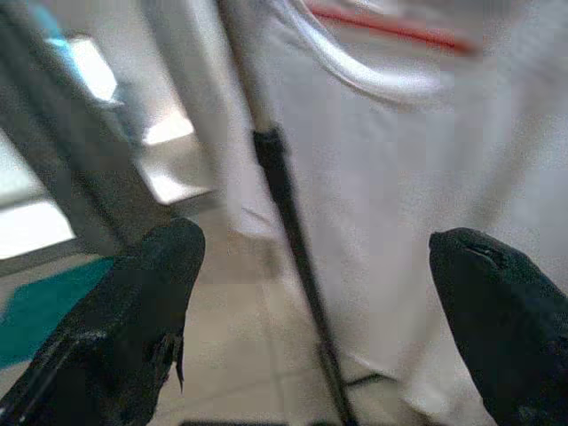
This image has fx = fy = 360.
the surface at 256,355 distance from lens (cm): 92
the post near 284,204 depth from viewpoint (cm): 34
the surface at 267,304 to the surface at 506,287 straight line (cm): 99
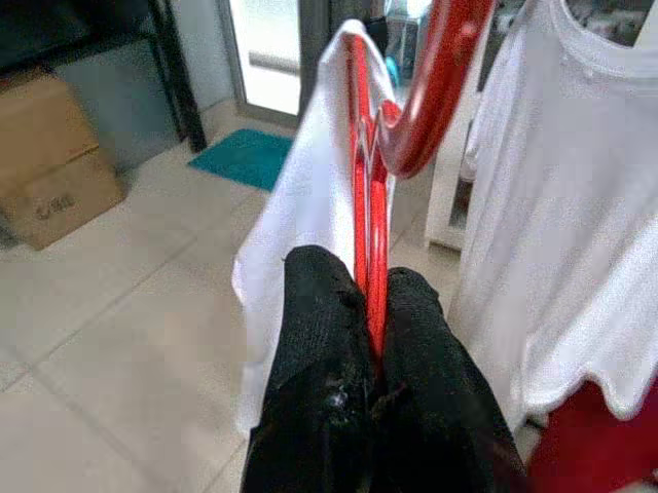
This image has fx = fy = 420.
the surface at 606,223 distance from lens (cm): 35
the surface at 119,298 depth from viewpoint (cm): 110
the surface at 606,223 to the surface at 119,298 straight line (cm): 111
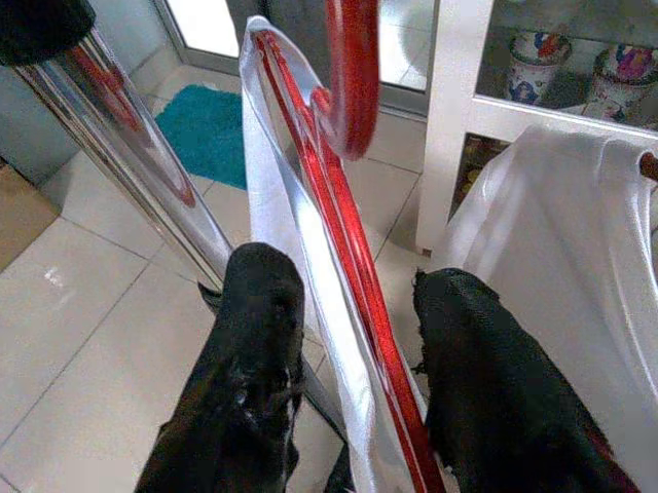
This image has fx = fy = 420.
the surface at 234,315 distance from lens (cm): 7
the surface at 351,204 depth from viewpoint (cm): 12
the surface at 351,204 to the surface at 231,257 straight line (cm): 5
